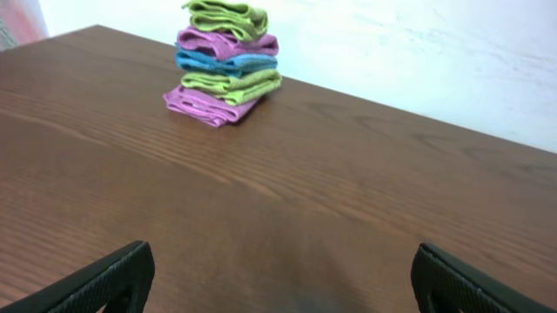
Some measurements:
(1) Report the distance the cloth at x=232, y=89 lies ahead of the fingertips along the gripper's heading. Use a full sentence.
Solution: The axial distance from the jaws to the cloth at x=232, y=89 is 0.352 m.
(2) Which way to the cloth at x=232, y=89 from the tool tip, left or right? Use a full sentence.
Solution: To grasp the cloth at x=232, y=89, the jaws have to slide left.
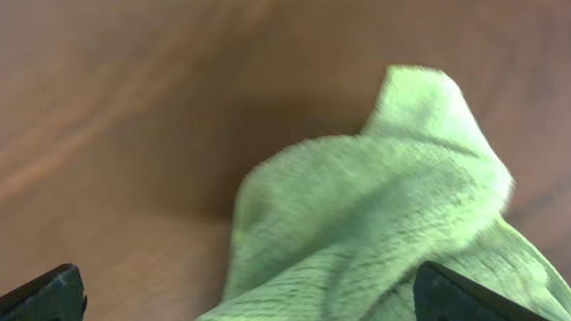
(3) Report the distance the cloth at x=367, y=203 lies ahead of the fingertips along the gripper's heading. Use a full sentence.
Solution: The axial distance from the jaws to the cloth is 0.081 m.
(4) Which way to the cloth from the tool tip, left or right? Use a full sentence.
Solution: To grasp the cloth, the jaws have to slide right.
